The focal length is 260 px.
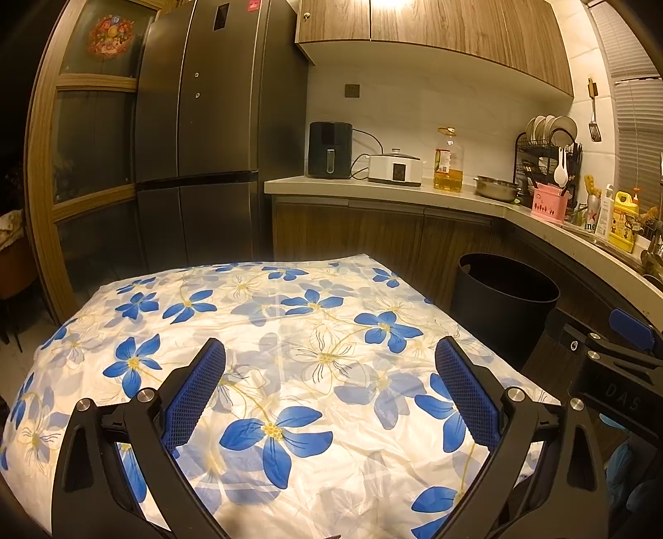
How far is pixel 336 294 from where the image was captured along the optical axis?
17.97 inches

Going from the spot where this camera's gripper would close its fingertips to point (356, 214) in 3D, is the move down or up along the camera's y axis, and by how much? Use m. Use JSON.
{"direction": "up", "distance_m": 0.255}

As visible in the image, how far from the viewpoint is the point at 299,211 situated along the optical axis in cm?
101.0

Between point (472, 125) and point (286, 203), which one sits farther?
point (472, 125)

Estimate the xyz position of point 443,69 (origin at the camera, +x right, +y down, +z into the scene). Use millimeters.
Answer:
(647, -1147, 1007)

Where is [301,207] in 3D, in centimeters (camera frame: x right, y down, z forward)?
(-11.3, -25.6, 100.2)

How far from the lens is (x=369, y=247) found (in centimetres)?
101.4

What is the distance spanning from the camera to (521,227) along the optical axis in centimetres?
69.2

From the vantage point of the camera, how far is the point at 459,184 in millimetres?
1134

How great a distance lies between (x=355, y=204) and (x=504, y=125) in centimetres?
116.8

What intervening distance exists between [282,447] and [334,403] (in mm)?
76

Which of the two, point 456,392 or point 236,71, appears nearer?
point 456,392

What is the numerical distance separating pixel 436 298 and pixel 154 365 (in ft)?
3.449

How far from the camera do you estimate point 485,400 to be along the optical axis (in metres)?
0.065

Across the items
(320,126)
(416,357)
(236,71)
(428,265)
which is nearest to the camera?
(416,357)

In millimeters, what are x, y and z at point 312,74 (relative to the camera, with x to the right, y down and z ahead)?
(-103, -1197, 1215)

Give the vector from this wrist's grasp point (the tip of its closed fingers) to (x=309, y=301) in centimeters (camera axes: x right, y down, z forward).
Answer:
(-3.4, 1.6, 29.9)

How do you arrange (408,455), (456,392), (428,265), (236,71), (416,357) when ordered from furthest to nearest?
(428,265), (236,71), (416,357), (408,455), (456,392)

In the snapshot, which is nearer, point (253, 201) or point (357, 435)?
point (357, 435)

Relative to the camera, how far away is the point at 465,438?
19.7cm

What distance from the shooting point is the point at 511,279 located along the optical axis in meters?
0.484

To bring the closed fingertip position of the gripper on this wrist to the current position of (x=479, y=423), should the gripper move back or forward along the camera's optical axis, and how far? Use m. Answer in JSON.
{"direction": "back", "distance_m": 0.066}

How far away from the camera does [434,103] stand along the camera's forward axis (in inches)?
46.00

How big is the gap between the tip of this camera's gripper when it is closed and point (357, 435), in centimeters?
15.0

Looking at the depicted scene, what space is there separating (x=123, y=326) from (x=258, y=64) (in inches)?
37.26

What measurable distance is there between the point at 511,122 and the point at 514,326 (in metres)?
1.506

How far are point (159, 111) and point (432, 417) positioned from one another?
4.441 ft
